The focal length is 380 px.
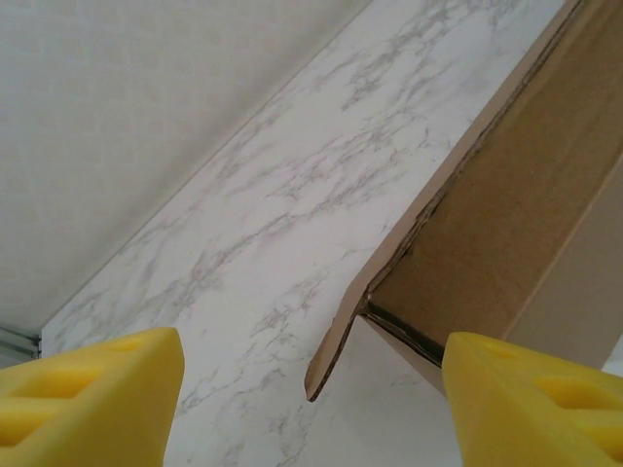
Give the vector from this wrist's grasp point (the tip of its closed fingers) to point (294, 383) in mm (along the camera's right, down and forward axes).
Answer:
(-14, 99, 226)

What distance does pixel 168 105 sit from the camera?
1.918ft

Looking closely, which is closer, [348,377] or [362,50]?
[348,377]

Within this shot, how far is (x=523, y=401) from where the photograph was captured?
0.062 meters

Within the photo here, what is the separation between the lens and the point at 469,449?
0.082 m

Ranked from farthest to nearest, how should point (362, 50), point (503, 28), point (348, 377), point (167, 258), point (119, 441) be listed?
point (362, 50), point (167, 258), point (503, 28), point (348, 377), point (119, 441)

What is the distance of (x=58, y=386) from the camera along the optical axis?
0.072 m

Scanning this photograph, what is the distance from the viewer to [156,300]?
0.487 m

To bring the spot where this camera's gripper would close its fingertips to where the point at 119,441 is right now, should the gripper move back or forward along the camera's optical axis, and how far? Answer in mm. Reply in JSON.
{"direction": "back", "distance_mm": 28}

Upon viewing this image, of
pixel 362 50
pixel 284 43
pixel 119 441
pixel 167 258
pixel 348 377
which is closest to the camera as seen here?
pixel 119 441

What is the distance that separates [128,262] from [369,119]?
0.410 m

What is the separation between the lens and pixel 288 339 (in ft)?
1.148

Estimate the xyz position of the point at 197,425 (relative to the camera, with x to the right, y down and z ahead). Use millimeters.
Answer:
(-104, 179, 349)

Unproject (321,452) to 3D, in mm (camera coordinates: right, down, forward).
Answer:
(8, 163, 279)

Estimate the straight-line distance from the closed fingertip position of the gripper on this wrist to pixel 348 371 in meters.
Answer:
0.226

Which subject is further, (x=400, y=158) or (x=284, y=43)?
(x=284, y=43)

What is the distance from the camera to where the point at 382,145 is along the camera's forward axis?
43.0 cm

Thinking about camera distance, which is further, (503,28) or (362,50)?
(362,50)

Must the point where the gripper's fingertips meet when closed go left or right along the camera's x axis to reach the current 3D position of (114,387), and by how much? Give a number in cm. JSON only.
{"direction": "left", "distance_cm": 3.5}

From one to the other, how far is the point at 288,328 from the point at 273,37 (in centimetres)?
48.8

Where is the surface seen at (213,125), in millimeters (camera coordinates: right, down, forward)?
(-162, -178, 639)

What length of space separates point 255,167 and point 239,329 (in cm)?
24.2

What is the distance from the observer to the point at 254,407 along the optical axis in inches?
12.94

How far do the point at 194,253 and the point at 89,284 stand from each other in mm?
231

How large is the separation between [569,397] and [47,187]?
0.650m

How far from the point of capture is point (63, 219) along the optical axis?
58.0 cm

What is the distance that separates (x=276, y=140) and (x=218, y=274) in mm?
215
